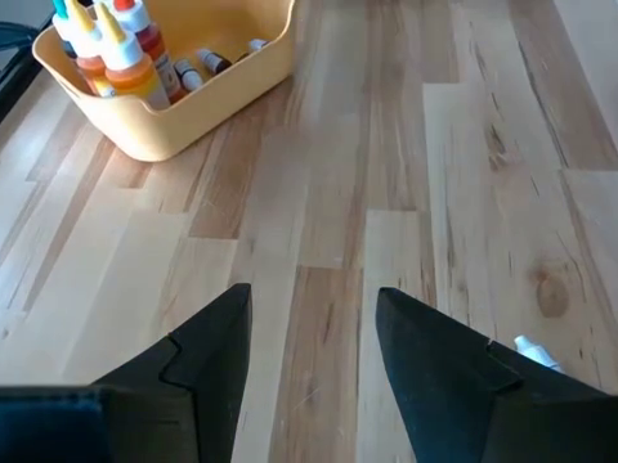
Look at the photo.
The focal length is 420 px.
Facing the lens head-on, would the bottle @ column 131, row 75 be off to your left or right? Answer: right
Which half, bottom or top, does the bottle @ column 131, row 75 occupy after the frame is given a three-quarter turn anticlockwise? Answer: top
